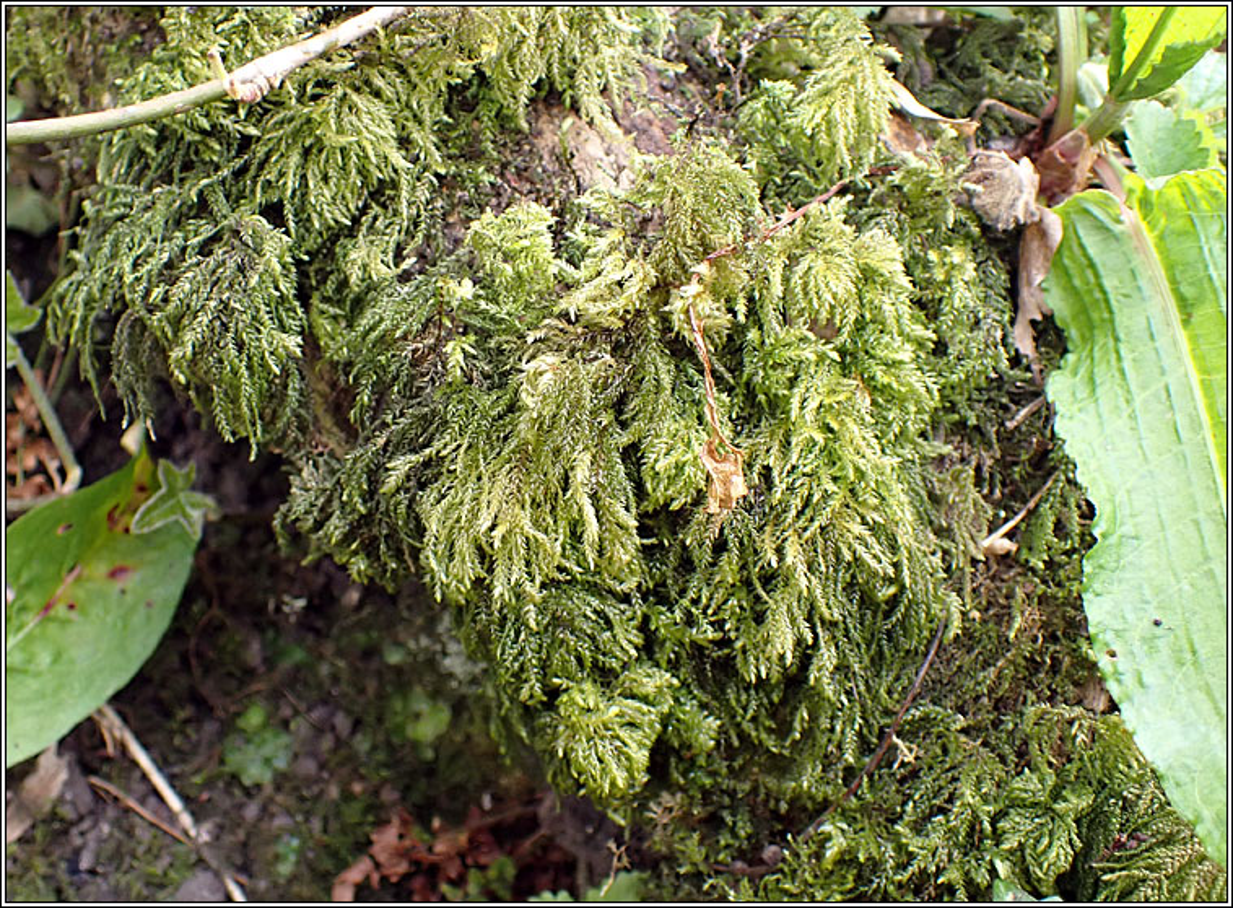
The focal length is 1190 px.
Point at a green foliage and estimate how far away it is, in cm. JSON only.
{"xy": [90, 598], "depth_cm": 20.1}
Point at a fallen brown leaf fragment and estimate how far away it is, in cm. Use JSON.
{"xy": [1033, 280], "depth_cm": 16.9}
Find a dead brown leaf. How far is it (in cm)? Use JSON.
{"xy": [1002, 189], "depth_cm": 16.6}
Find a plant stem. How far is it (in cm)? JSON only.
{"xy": [49, 422], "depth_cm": 21.3}
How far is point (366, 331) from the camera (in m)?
0.16
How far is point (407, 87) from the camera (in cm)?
16.5
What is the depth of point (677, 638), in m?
0.16
